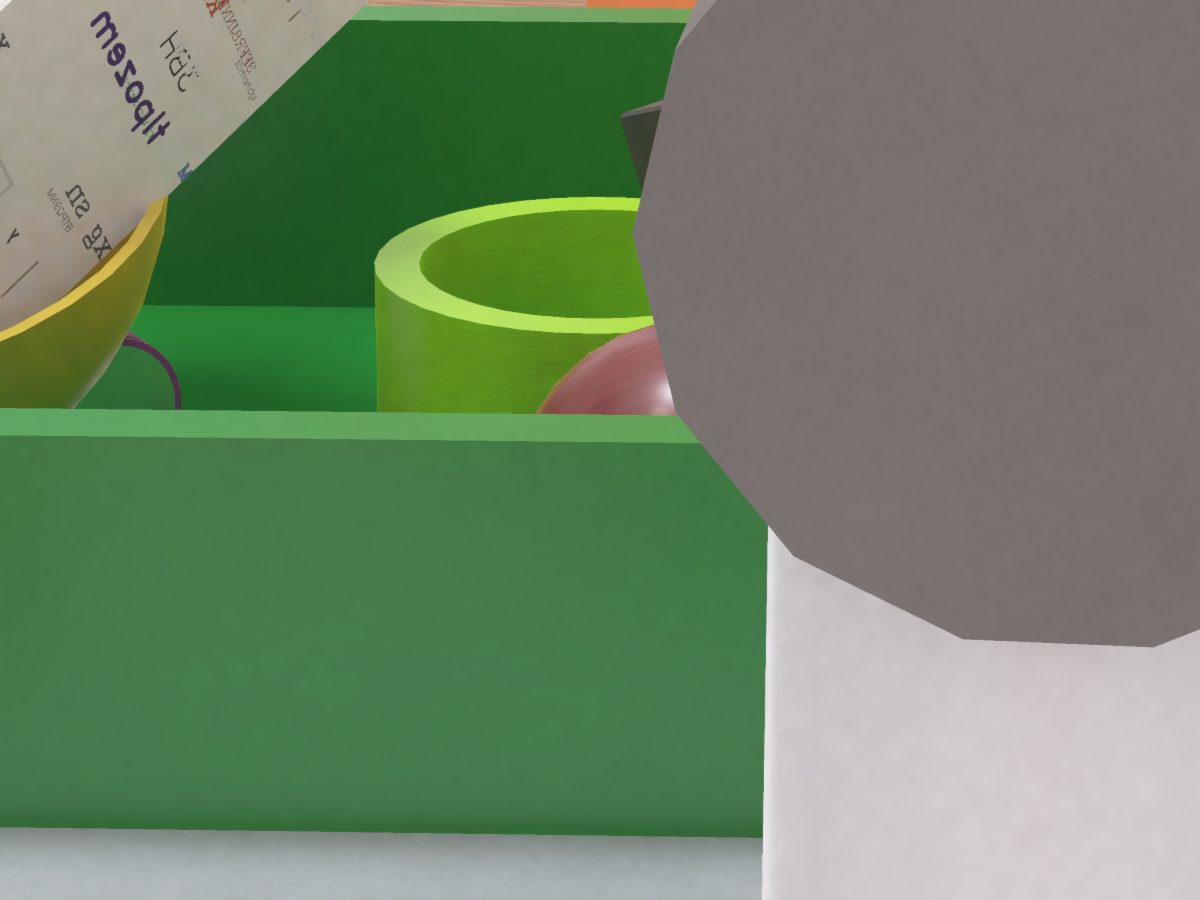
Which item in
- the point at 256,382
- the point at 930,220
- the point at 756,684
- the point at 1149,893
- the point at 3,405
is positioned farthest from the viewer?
the point at 256,382

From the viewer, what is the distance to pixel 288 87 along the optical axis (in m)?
0.986

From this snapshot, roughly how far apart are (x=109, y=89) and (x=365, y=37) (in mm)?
174

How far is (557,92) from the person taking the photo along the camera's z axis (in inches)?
38.76

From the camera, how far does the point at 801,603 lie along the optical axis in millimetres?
484

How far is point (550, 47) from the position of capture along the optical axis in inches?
38.61

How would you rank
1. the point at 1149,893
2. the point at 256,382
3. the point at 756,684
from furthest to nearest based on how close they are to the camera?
1. the point at 256,382
2. the point at 756,684
3. the point at 1149,893

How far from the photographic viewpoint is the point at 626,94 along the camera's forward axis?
984mm

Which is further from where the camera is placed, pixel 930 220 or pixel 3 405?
pixel 3 405

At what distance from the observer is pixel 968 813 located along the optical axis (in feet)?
1.552

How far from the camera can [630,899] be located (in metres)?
0.712

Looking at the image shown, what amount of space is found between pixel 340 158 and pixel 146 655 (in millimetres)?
286

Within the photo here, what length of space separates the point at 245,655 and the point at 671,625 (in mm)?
75

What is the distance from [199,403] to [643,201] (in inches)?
20.22

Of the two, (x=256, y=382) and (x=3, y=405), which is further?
(x=256, y=382)

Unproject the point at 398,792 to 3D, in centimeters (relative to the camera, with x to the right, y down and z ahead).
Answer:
(-3.6, 6.1, 73.4)

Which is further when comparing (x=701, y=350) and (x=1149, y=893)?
(x=1149, y=893)

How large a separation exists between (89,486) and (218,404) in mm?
225

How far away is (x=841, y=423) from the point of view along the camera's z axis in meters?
0.442

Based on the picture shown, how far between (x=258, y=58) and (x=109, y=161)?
42 millimetres

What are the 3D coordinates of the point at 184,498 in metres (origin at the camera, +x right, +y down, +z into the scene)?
(-0.072, 0.008, 0.716)

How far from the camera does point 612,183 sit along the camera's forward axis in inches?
39.06

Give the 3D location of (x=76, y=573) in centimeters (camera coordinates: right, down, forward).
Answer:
(-9.2, 2.2, 72.1)
